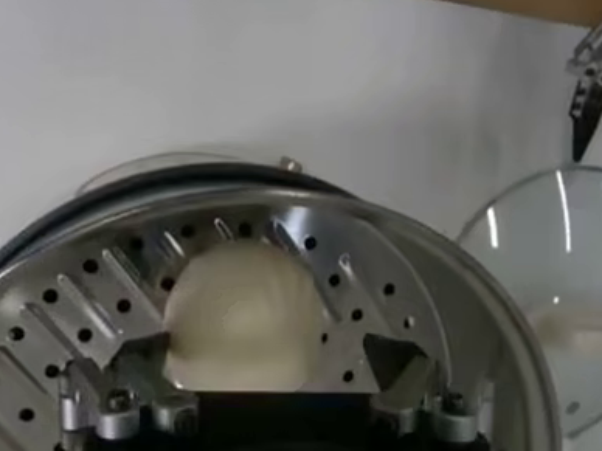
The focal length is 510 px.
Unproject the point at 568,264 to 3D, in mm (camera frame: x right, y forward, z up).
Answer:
(256, 519, -37)

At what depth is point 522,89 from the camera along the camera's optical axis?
46.0 cm

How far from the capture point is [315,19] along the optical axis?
0.386 metres

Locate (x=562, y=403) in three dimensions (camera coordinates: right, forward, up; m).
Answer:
(0.270, 0.560, -0.186)

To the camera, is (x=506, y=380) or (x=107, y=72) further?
(x=107, y=72)

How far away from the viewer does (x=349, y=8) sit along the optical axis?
39.3 cm

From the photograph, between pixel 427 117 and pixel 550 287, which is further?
pixel 550 287

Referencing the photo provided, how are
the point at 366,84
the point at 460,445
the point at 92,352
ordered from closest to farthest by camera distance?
the point at 460,445 < the point at 92,352 < the point at 366,84

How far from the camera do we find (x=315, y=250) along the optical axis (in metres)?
0.266

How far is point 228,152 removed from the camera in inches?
15.10

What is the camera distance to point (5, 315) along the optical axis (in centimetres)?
21.3

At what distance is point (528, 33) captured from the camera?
0.451 meters

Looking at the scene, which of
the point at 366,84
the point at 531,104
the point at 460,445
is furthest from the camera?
the point at 531,104

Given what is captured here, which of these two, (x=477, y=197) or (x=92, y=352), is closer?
(x=92, y=352)

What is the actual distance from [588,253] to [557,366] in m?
0.120

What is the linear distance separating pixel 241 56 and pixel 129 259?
7.98 inches

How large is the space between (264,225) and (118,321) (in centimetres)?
8.6

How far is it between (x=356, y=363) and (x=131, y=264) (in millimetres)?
141

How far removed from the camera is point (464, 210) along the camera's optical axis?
0.467 m

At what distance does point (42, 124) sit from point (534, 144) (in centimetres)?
41.1

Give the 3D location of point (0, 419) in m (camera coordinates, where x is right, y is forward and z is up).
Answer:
(-0.142, 0.225, -0.092)

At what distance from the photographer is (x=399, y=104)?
1.389 ft

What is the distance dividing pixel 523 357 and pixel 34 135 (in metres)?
0.321
